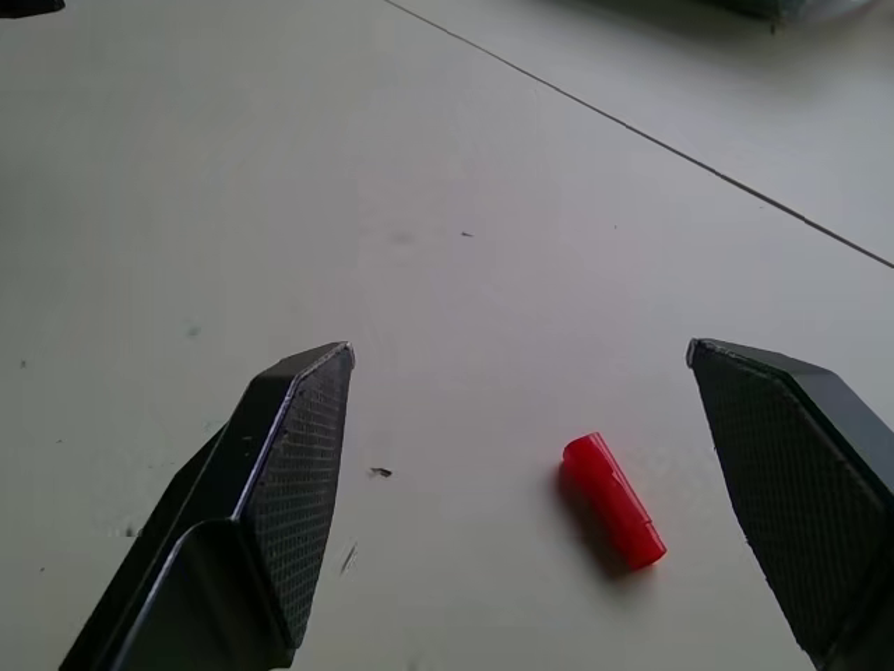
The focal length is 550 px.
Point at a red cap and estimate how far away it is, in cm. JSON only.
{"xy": [588, 460], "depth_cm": 13.1}
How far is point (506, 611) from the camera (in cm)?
11.7
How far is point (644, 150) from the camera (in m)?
0.22
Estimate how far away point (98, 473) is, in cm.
14.1
